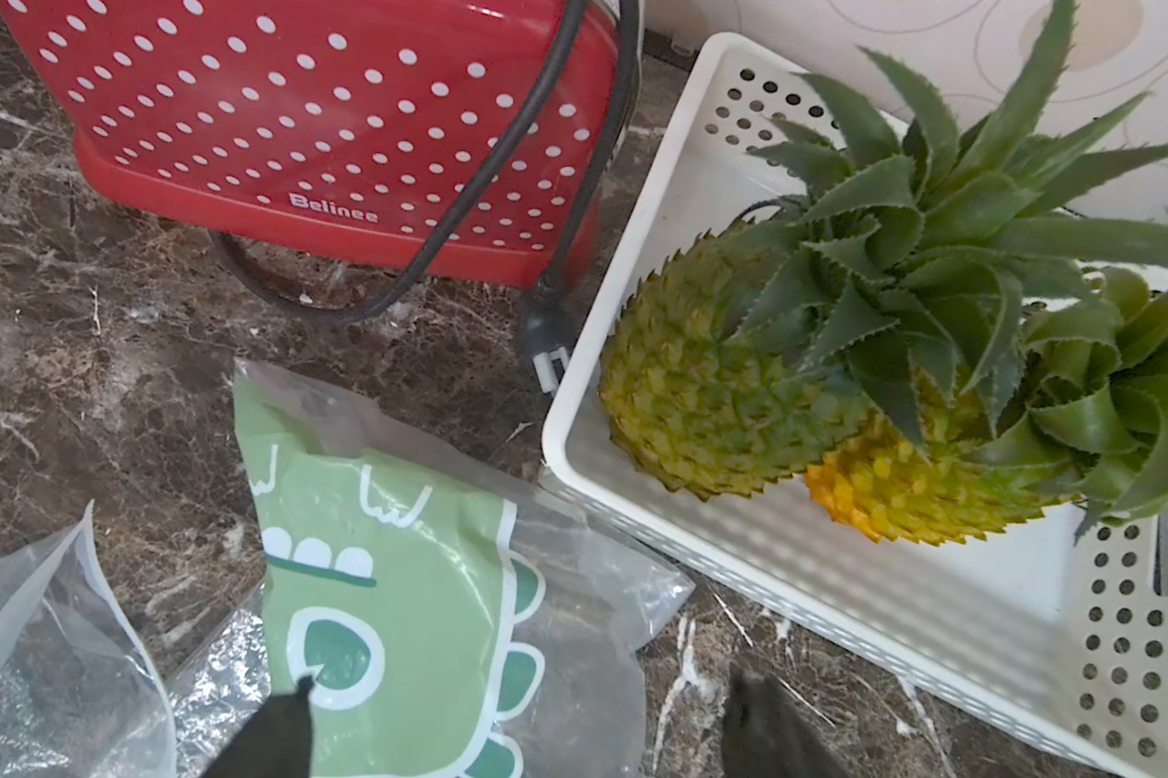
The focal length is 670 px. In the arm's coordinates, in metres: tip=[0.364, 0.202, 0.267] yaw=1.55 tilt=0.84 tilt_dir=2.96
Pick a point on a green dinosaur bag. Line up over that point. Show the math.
Green dinosaur bag: pixel (395, 580)
Spot straight below the gripper: (442, 659)
Offset right in the picture ≈ -0.019 m
Offset up in the picture ≈ 0.027 m
Picture right, in the arm's axes = (cos(yaw), sin(yaw)) = (cos(1.55), sin(1.55)) = (0.021, 1.000)
Picture up, in the arm's axes = (-sin(yaw), cos(yaw)) = (-1.000, 0.021)
Move = offset right × picture right + offset up × picture up = -0.019 × (0.021, 1.000) + 0.027 × (-1.000, 0.021) = (-0.027, -0.018) m
Goal = tip + move = (0.364, 0.202) + (-0.027, -0.018) = (0.337, 0.184) m
Length of the move = √((-0.027)² + (-0.018)²) = 0.032 m
Lined up already (within 0.02 m)? 0.032 ≥ 0.02, so no
